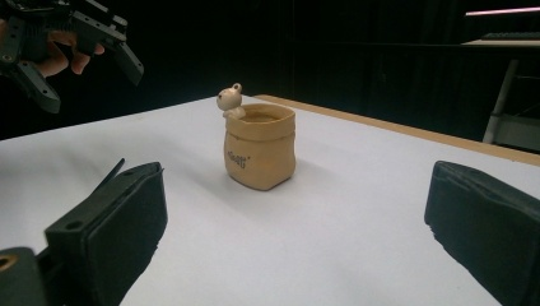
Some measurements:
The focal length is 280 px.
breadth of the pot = 76 millimeters
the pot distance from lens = 281 millimeters
